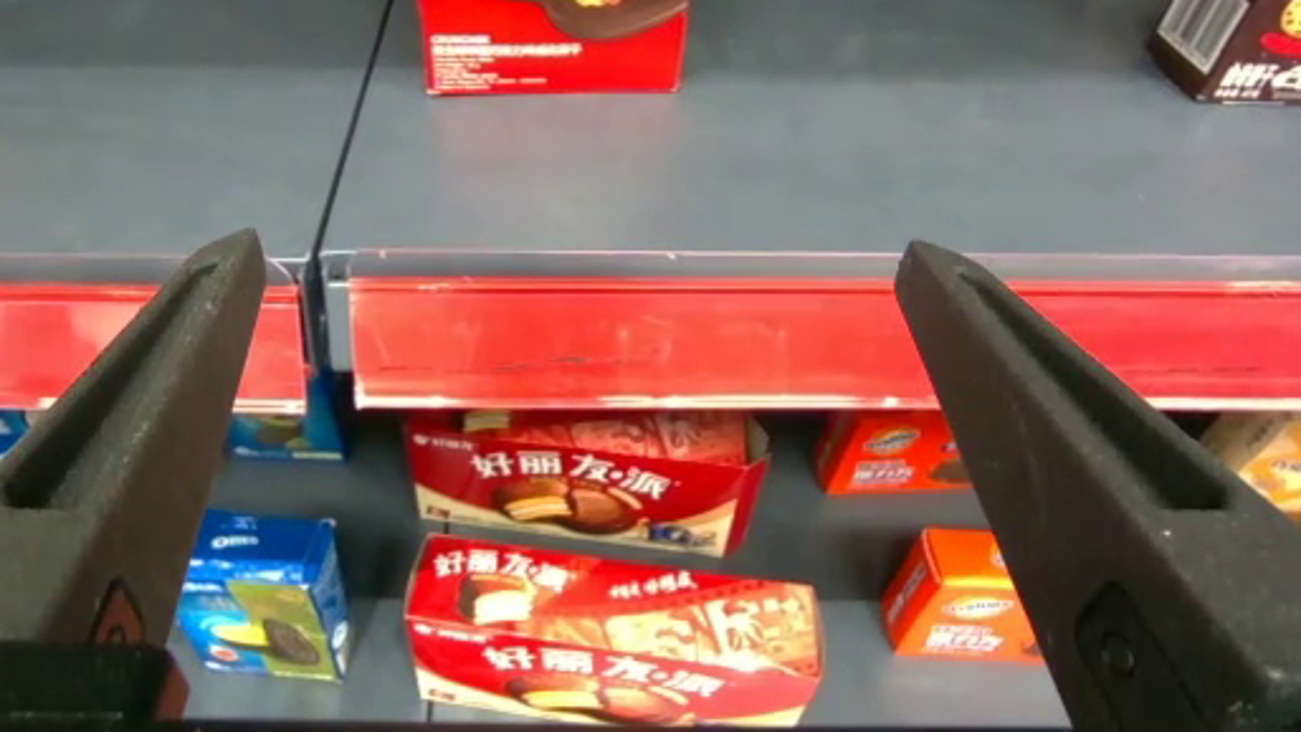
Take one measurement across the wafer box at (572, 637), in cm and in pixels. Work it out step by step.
Actual span: about 24.5 cm
Edges: (407, 614), (820, 672)
Apparent span = sqrt((820 - 407)^2 + (672 - 614)^2) = 417 px
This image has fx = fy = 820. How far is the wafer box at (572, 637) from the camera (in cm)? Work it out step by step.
Depth = focal length * actual span / apparent span = 820 * 24.5 / 417 = 48.2 cm
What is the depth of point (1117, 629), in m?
0.076
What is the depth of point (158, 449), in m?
0.085
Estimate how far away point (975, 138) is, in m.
0.312
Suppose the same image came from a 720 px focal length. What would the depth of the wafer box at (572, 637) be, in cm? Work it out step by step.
Depth = focal length * actual span / apparent span = 720 * 24.5 / 417 = 42.3 cm
